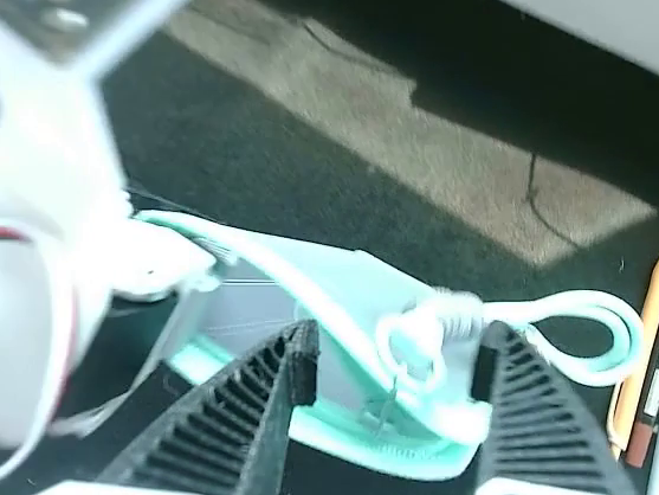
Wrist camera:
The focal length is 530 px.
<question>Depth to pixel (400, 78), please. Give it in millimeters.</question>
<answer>Approximately 407mm.</answer>
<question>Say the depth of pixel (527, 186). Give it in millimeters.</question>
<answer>Approximately 375mm.</answer>
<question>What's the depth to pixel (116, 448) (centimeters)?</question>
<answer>Approximately 34.3cm.</answer>
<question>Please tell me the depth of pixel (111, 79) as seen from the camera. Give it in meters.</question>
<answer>Approximately 0.427m.</answer>
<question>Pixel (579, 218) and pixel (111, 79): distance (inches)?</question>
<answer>Approximately 14.3in.</answer>
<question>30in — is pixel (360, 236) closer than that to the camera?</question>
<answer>Yes.</answer>
